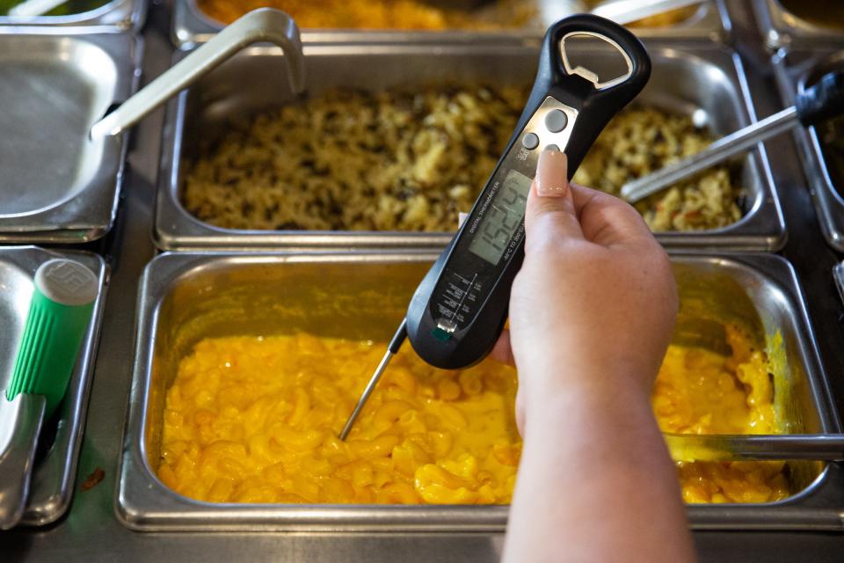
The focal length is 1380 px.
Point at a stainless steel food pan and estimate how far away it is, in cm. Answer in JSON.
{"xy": [431, 64], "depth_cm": 75.9}
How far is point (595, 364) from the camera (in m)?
0.477
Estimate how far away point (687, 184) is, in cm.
72.1
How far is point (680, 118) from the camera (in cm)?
76.5
